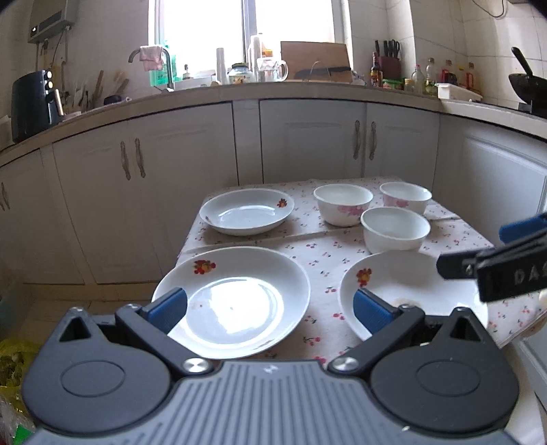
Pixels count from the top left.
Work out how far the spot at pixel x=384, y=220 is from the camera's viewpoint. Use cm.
39.8 centimeters
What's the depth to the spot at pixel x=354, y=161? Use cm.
90.1 centimeters
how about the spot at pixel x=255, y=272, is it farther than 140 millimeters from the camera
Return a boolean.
true
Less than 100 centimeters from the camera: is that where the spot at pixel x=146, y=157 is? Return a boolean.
true
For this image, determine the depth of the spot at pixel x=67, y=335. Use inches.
2.5 inches
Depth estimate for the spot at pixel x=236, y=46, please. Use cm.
114.4 centimeters
